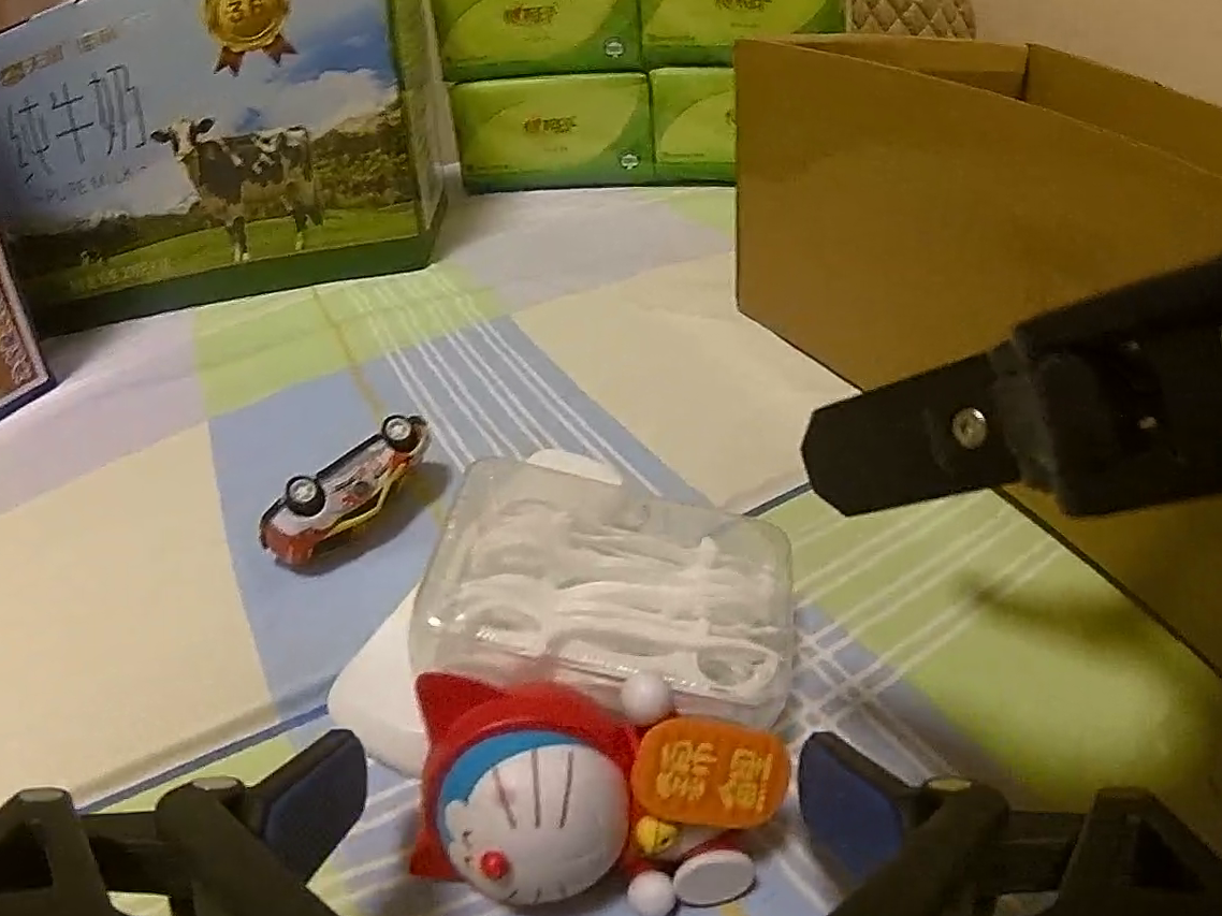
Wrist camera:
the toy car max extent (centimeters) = 6.3
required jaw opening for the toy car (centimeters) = 2.1
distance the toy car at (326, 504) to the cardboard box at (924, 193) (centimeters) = 21.2
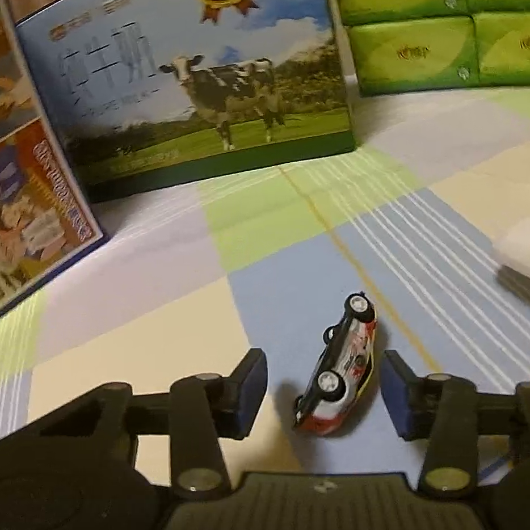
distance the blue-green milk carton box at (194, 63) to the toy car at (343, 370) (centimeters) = 25.8
